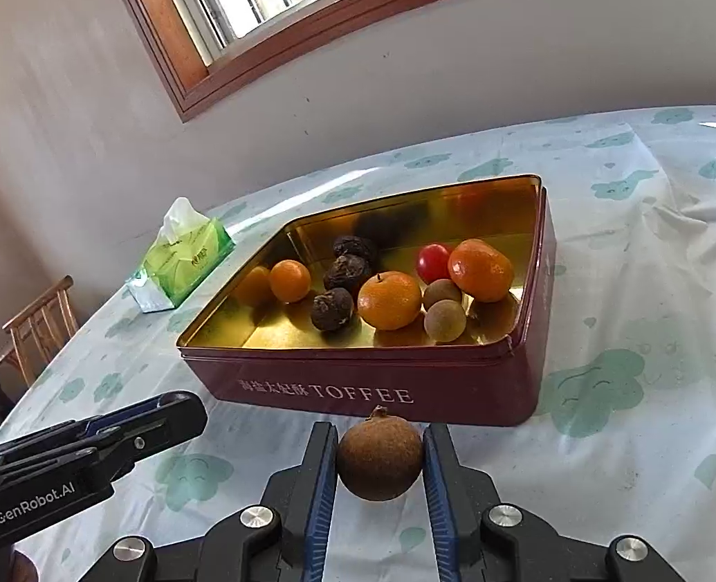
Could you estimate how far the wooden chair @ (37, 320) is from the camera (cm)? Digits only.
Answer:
115.6
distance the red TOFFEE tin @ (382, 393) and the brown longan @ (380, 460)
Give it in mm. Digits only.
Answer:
100
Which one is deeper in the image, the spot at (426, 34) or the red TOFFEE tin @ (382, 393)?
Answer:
spot at (426, 34)
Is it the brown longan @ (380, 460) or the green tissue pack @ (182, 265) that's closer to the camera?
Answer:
brown longan
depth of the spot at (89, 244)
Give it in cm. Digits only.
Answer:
163.5
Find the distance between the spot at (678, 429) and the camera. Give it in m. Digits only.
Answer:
0.132
